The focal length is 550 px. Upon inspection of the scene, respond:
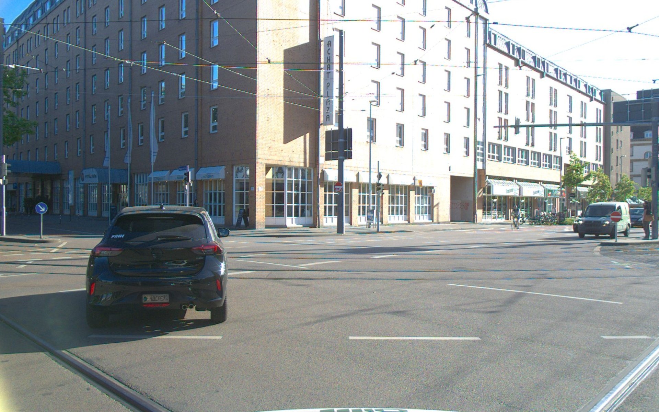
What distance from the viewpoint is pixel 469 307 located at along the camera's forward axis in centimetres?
827

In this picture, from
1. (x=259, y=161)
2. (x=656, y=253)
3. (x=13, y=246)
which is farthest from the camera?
(x=259, y=161)

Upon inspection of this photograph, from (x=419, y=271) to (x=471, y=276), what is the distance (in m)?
1.31

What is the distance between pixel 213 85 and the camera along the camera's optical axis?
3790 centimetres

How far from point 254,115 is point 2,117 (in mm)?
13235

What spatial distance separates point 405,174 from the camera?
45.9 meters

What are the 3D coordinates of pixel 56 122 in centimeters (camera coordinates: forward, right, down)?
(6416, -3226, -885)

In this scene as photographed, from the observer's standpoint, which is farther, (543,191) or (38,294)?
(543,191)

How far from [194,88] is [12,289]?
30.7 m

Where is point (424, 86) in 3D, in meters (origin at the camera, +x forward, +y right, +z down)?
(48.15, 7.76, -9.63)

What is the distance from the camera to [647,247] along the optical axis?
19548 millimetres

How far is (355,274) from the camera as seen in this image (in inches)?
475

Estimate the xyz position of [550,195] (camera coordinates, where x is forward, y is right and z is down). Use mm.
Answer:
(74143, 28842, -898)

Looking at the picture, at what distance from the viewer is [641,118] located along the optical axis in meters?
26.9

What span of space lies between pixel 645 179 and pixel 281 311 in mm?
24818

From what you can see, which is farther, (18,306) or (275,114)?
(275,114)

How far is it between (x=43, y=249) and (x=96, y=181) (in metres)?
28.2

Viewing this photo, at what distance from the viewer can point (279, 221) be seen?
3586 cm

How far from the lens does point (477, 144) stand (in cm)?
5614

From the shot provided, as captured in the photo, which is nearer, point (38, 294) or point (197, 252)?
point (197, 252)

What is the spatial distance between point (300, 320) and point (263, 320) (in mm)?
496

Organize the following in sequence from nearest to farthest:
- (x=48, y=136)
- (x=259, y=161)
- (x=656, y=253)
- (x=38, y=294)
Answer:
1. (x=38, y=294)
2. (x=656, y=253)
3. (x=259, y=161)
4. (x=48, y=136)

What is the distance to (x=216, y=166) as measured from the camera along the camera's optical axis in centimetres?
3712
